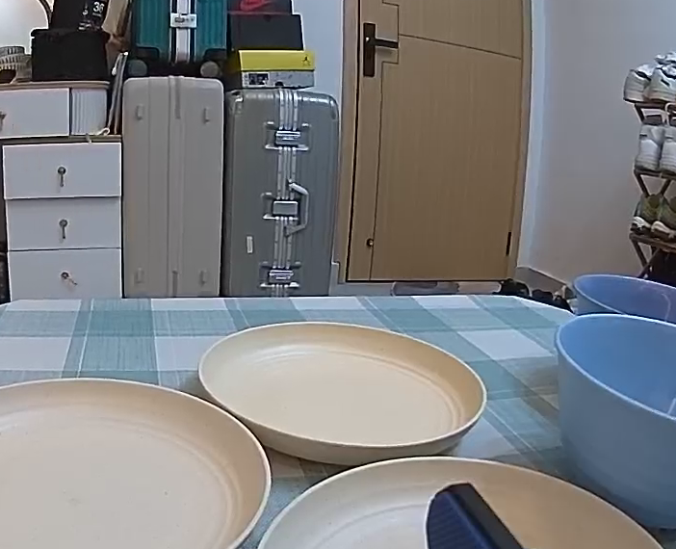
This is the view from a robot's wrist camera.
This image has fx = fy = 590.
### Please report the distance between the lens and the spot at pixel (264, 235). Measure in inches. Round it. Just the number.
85

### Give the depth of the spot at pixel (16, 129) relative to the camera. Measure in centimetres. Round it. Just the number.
176

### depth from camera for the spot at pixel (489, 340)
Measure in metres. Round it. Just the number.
0.70

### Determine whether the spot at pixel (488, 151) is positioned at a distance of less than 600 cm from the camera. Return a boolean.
True

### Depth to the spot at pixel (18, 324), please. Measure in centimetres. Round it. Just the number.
58

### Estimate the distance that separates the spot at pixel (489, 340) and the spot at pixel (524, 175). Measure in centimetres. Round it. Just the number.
286

